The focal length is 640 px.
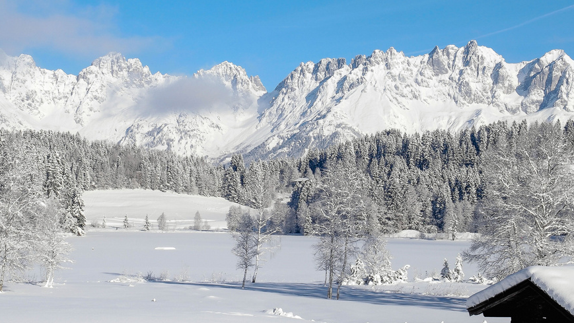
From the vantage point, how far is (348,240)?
49.3 metres

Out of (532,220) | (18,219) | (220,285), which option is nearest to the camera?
(532,220)

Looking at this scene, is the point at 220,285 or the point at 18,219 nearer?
the point at 18,219

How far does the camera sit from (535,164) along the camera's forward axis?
3602 centimetres

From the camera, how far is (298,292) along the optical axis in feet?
161

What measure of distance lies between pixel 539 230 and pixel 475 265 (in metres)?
40.3

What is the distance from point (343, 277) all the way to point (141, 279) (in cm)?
1772

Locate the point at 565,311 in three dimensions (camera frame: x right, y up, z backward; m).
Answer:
(7.16, -3.87, -17.27)

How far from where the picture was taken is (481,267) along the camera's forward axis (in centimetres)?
3696

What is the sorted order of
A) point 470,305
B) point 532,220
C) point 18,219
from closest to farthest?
point 470,305 → point 532,220 → point 18,219

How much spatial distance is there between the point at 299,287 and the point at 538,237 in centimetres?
2390

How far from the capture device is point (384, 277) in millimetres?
57315

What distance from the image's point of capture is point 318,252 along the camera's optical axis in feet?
163

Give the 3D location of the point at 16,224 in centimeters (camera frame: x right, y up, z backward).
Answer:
(-1839, -426, -4214)

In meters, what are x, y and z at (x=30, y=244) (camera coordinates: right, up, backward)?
(-17.50, -5.67, -42.38)

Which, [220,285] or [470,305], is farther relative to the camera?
[220,285]

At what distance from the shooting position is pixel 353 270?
2319 inches

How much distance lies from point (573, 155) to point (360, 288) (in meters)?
21.1

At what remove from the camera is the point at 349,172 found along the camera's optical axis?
54400 millimetres

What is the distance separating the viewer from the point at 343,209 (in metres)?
49.3

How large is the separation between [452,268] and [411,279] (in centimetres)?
528

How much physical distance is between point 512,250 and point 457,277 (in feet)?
74.4
